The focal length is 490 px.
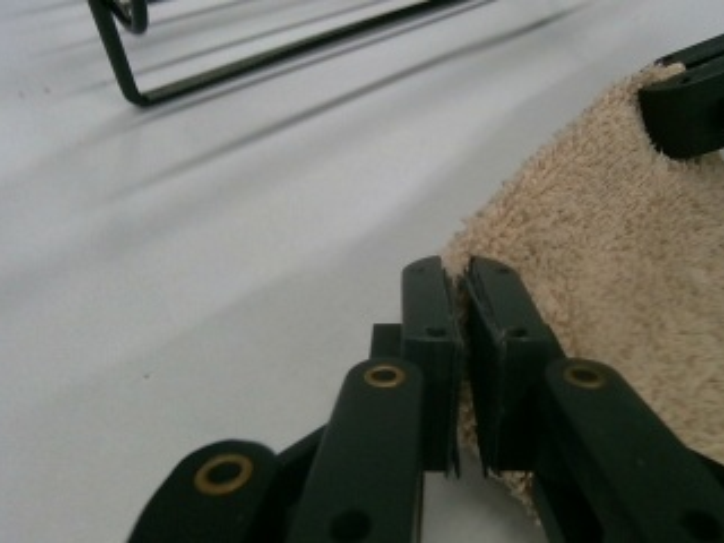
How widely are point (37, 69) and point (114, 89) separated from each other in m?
0.022

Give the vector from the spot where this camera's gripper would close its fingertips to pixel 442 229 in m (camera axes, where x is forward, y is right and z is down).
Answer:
(0.040, 0.006, -0.021)

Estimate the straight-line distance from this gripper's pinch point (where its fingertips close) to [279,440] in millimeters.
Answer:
51

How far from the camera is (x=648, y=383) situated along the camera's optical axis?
118 mm

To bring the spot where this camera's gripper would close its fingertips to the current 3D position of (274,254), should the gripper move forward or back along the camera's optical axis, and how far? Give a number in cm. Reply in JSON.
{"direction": "forward", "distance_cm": 2.7}

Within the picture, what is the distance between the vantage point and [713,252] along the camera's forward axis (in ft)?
0.469

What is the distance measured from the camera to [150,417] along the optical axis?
11.5cm

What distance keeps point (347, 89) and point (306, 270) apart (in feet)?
0.240

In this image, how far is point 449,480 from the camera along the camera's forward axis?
0.370 ft

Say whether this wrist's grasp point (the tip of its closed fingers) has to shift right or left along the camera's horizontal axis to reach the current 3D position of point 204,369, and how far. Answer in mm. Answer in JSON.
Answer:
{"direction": "left", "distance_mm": 57}

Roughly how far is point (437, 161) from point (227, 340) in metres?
0.089

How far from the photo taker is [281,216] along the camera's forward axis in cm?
14.5

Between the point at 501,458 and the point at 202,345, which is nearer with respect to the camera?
the point at 501,458

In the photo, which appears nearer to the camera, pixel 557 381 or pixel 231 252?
pixel 557 381

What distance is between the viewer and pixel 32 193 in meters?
0.136

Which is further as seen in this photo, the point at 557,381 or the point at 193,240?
the point at 193,240

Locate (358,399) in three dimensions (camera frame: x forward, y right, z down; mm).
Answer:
(64, 0, 17)

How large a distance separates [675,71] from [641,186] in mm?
32

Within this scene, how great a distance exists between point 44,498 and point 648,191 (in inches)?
6.45

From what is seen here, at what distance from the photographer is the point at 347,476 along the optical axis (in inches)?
2.08

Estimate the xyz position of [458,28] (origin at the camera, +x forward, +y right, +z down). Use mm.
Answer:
(200, 40, -101)

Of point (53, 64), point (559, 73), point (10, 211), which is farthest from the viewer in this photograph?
point (559, 73)

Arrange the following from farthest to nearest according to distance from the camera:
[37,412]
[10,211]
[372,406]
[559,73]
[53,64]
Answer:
[559,73] → [53,64] → [10,211] → [37,412] → [372,406]

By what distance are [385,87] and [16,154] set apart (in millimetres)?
113

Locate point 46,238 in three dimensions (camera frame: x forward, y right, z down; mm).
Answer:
(131, -79, -8)

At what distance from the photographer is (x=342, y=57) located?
180 mm

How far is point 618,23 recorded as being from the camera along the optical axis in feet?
0.738
